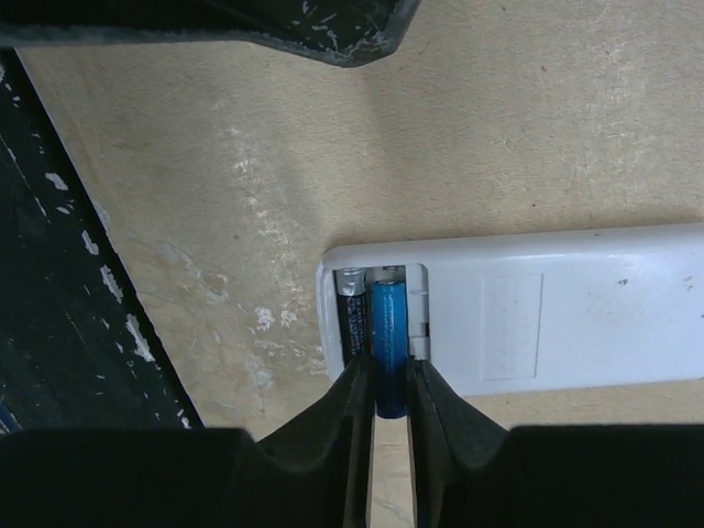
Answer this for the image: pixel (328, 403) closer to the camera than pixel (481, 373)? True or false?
True.

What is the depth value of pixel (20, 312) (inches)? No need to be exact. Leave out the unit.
7

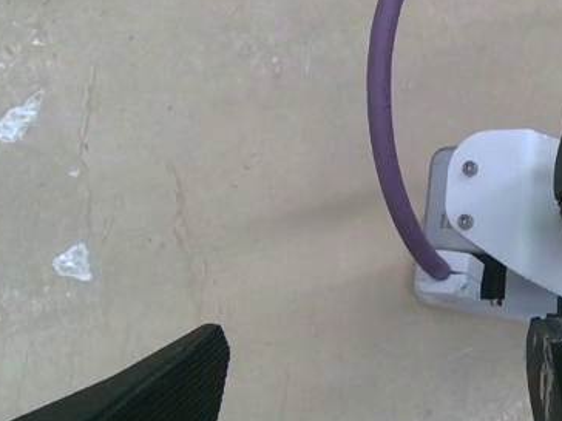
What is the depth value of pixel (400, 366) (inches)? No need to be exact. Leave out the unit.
13

